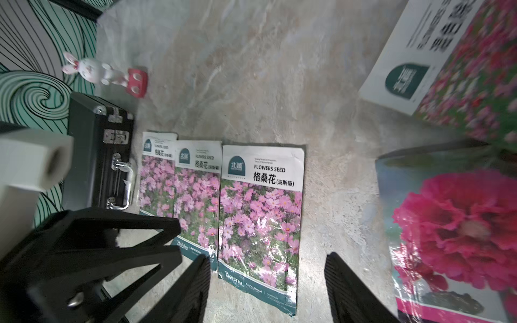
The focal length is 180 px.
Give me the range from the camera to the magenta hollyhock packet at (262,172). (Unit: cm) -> 21.3 cm
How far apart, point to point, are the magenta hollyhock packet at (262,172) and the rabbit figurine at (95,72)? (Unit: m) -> 0.369 m
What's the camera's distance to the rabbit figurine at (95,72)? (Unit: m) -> 0.333 m
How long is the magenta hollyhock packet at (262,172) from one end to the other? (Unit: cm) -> 16.8 cm
